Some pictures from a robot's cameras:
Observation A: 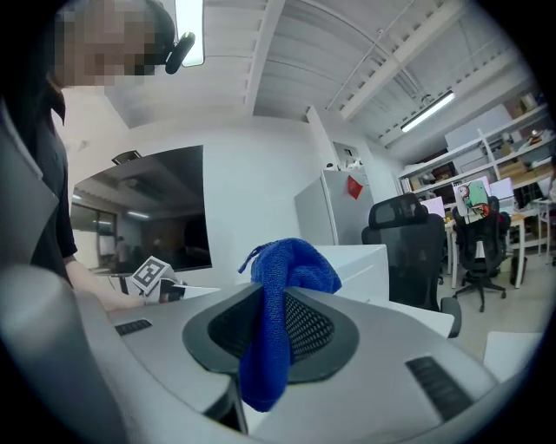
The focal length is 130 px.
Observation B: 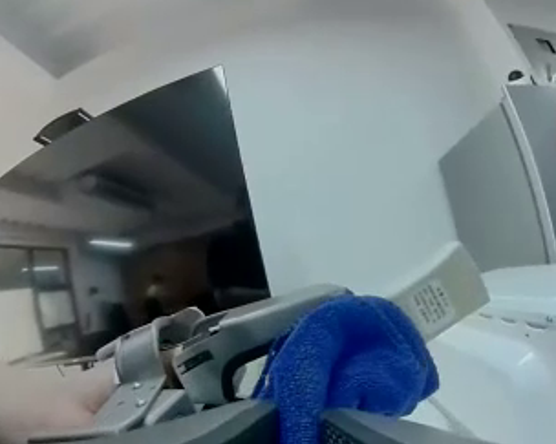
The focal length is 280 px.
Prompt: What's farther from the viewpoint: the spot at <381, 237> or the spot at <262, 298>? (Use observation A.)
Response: spot at <381, 237>

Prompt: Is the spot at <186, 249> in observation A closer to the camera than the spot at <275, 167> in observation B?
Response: yep

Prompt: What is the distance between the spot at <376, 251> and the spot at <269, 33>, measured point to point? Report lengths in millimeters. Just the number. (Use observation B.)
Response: 1313

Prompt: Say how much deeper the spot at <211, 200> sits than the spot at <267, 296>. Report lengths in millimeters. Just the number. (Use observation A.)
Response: 1090

